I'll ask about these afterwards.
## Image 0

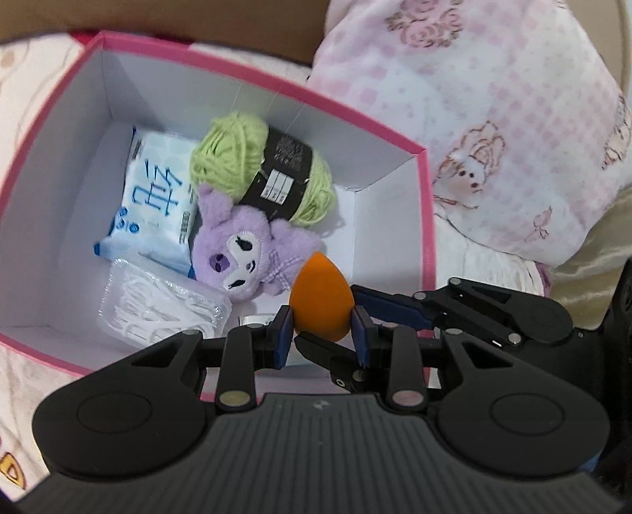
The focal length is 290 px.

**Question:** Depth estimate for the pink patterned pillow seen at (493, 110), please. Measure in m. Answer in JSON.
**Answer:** {"estimate_m": 0.27}

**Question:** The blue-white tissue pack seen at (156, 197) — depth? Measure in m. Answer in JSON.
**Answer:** {"estimate_m": 0.20}

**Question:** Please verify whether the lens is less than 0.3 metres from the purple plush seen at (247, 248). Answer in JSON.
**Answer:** {"estimate": true}

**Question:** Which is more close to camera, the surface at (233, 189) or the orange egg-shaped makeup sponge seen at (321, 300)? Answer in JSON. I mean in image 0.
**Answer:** {"estimate": "orange egg-shaped makeup sponge seen at (321, 300)"}

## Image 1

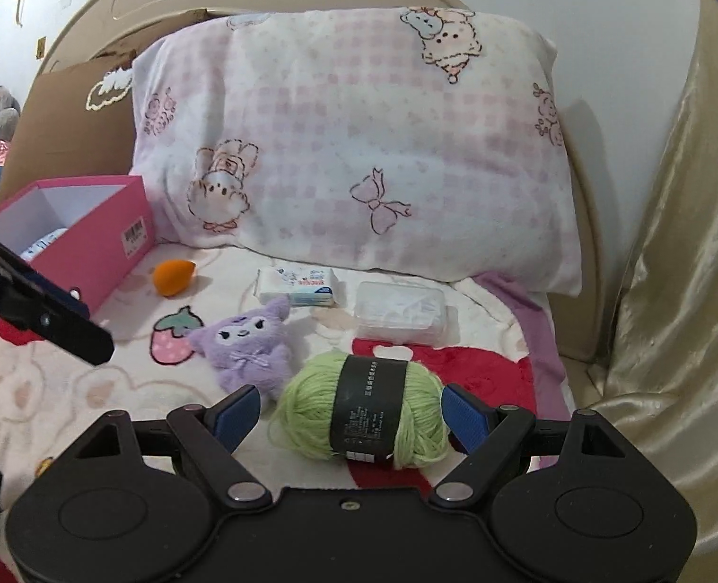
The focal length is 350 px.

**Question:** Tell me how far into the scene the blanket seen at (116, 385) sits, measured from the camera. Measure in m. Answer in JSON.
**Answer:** {"estimate_m": 0.27}

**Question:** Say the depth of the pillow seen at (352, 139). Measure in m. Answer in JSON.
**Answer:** {"estimate_m": 0.40}

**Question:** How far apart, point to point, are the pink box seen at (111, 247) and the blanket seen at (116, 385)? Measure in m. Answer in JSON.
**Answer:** {"estimate_m": 0.18}

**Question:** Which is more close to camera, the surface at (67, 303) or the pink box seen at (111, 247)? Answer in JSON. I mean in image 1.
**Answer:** {"estimate": "surface at (67, 303)"}

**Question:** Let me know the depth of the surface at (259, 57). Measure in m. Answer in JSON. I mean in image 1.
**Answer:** {"estimate_m": 0.40}

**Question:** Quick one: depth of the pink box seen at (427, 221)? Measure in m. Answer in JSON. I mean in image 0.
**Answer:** {"estimate_m": 0.22}

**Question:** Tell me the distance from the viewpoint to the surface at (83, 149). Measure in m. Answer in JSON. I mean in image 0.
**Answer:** {"estimate_m": 0.18}

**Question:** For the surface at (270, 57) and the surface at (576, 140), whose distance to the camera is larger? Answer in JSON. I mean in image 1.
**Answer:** {"estimate": "surface at (576, 140)"}

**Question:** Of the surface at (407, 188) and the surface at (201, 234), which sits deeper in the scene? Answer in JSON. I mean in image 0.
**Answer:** {"estimate": "surface at (407, 188)"}

